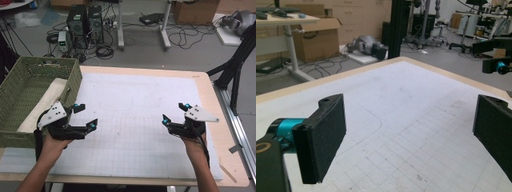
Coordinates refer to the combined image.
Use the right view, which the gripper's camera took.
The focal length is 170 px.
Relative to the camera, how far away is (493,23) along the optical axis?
11.347 ft

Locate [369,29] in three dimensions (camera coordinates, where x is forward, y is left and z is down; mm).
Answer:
(3184, 252, -1226)

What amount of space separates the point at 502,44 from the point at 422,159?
25.4 cm

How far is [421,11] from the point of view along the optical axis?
362.0 centimetres

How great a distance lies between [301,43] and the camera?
218.5cm

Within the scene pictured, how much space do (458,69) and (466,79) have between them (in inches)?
85.25

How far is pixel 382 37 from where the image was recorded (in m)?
3.248

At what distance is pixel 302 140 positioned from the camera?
65mm

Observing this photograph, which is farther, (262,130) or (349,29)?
(349,29)

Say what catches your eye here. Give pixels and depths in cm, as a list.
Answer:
- white mat (399,120): 35.5 cm

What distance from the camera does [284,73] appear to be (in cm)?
201.0

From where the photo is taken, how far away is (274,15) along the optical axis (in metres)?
1.396

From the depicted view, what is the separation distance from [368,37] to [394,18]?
109.9 centimetres

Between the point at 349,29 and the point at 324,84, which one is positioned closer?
the point at 324,84

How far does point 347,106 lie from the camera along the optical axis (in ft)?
1.270

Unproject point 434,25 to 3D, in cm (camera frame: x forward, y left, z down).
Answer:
(371.2, -111.1, -154.4)

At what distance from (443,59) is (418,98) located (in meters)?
2.726

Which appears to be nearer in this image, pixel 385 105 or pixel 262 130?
pixel 262 130
